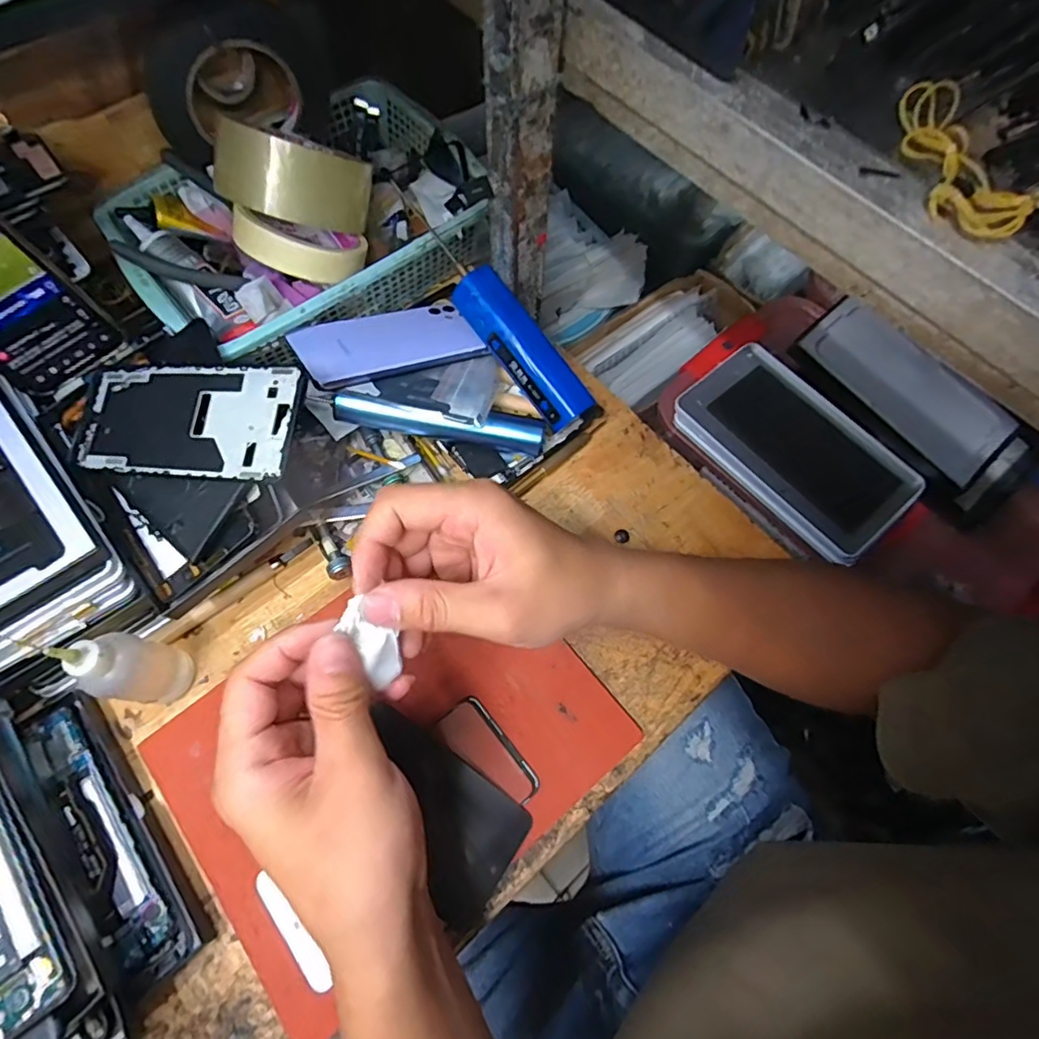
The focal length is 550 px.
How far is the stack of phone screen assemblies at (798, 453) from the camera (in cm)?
45.7
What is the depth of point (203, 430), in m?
0.349
